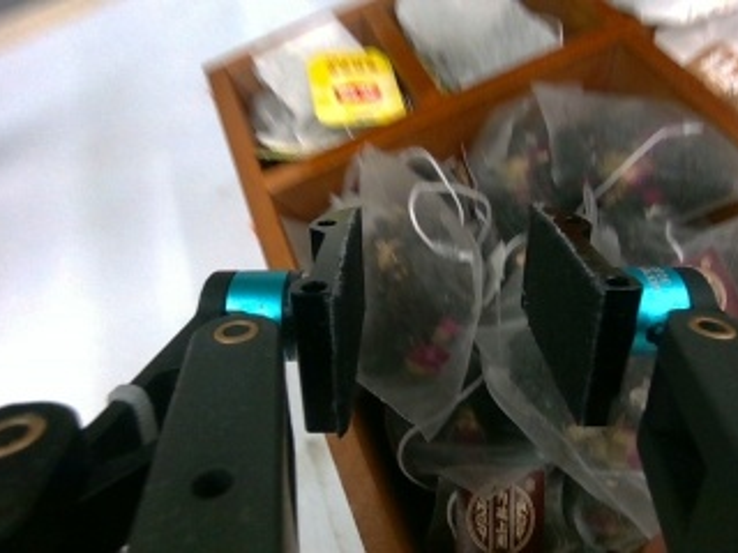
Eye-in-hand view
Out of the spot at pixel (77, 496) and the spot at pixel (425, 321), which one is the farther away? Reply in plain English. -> The spot at pixel (425, 321), by depth.
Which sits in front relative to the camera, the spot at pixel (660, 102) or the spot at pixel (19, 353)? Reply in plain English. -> The spot at pixel (660, 102) is the nearer one.
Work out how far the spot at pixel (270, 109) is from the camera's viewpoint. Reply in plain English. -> Approximately 17.7 cm.
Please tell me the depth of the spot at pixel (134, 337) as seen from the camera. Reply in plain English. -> 20.3 cm.
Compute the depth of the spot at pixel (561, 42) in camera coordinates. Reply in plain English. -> I'd say 15.4 cm.
